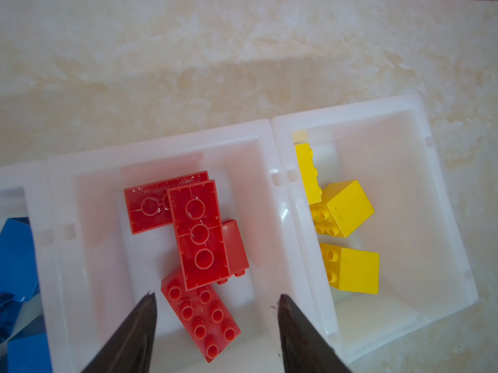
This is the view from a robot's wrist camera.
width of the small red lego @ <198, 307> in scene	3.2 cm
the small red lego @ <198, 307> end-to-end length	6.7 cm
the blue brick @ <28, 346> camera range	13.5 cm
